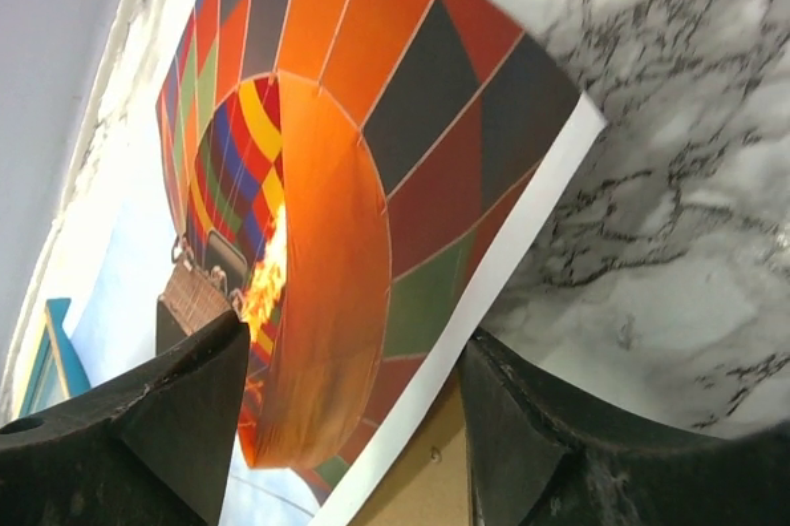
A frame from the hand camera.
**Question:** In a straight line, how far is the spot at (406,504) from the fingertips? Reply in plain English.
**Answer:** It measures 8.6 cm.

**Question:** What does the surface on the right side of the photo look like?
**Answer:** It is a pale surface with dark, marble-like veining.

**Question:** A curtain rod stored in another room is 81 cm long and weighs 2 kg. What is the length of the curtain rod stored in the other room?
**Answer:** 81 cm

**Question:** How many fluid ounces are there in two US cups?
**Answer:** 16 US fluid ounces

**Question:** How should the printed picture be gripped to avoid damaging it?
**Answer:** Gently, without creasing it

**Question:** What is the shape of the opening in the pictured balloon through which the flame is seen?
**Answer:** Roughly oval

